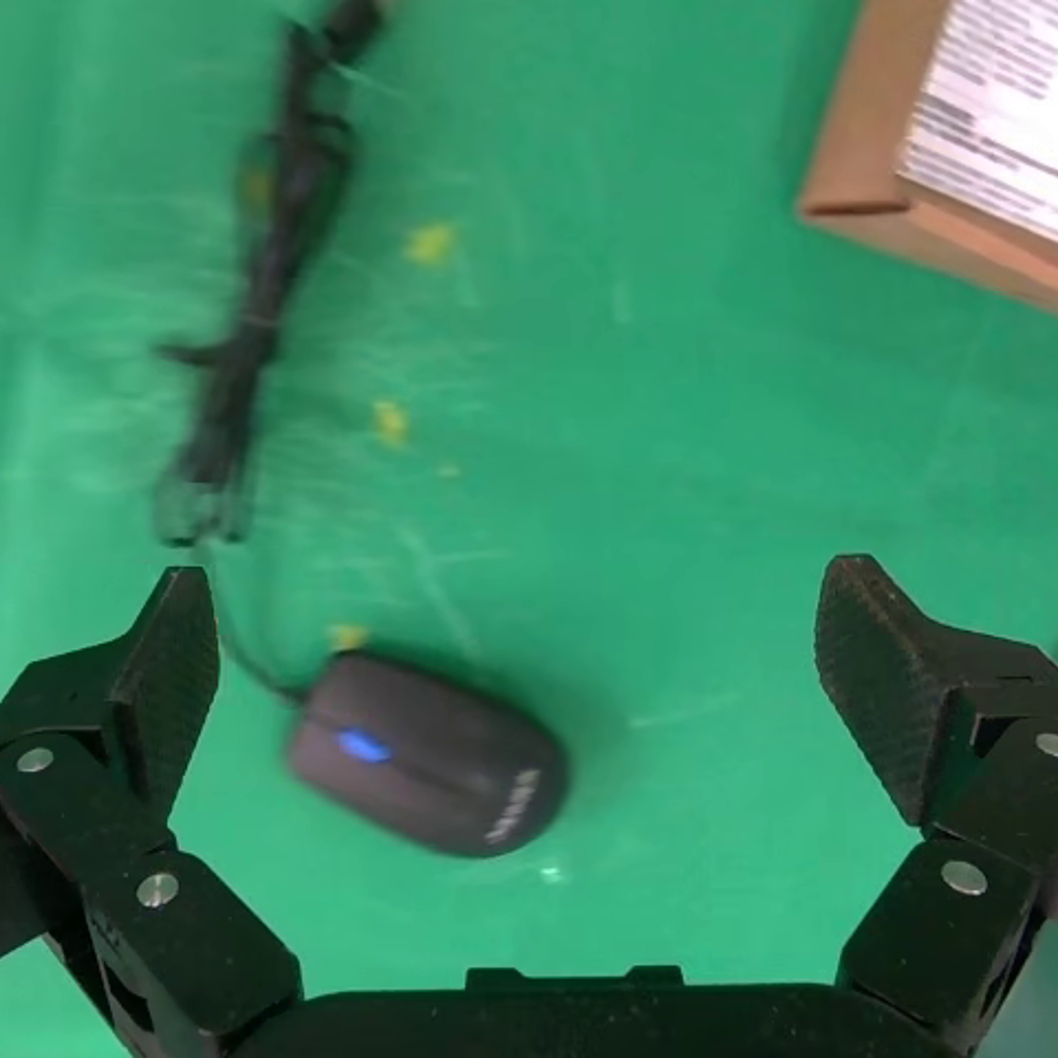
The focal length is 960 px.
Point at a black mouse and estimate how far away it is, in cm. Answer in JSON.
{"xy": [411, 748], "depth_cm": 33.5}
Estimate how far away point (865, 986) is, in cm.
7.0
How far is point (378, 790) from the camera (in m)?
0.336
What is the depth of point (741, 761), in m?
0.401
